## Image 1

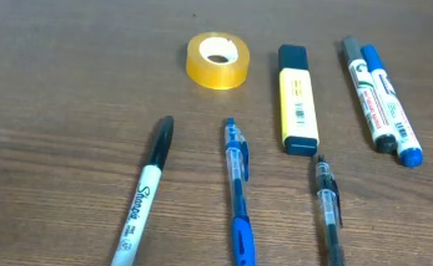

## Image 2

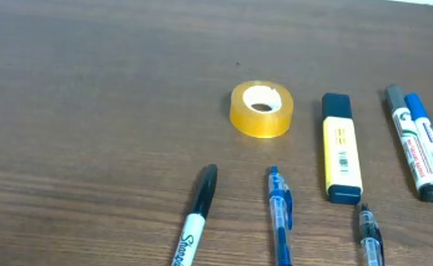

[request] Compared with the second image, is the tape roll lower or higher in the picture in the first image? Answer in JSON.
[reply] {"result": "higher"}
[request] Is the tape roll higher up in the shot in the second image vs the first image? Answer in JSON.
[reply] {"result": "no"}
